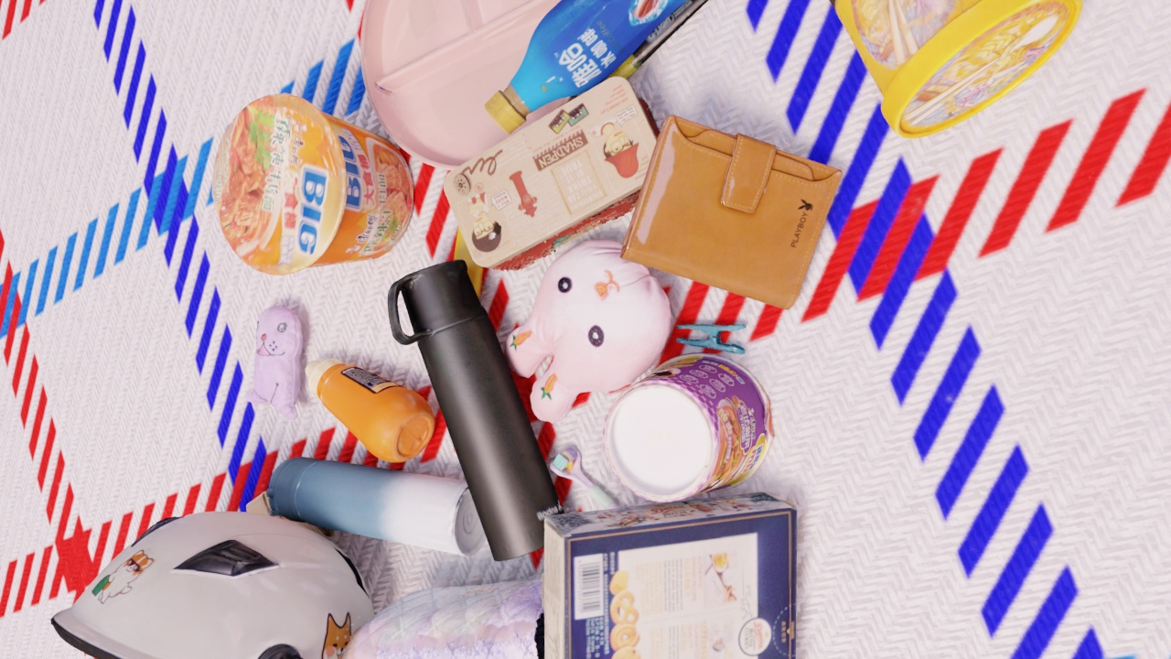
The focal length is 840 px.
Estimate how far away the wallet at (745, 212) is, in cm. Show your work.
Edges: (644, 181), (819, 239)
Physical span parallel to the image plane: about 13.1 cm
Apparent span = sqrt((819 - 644)^2 + (239 - 181)^2) = 184 px
Distance from the camera = focal length * physical span / apparent span = 840 * 13.1 / 184 = 59.8 cm
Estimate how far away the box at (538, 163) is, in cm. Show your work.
Edges: (460, 232), (653, 123)
Physical span parallel to the image plane: about 17.5 cm
Apparent span = sqrt((653 - 460)^2 + (232 - 123)^2) = 222 px
Distance from the camera = focal length * physical span / apparent span = 840 * 17.5 / 222 = 66.2 cm
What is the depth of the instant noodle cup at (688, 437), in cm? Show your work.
Edges: (603, 431), (773, 431)
Physical span parallel to the image plane: about 12.4 cm
Apparent span = 773 - 603 = 170 px
Distance from the camera = focal length * physical span / apparent span = 840 * 12.4 / 170 = 61.3 cm
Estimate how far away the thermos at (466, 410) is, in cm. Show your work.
Edges: (417, 271), (540, 549)
Physical span parallel to the image plane: about 24.9 cm
Apparent span = sqrt((540 - 417)^2 + (549 - 271)^2) = 304 px
Distance from the camera = focal length * physical span / apparent span = 840 * 24.9 / 304 = 68.8 cm
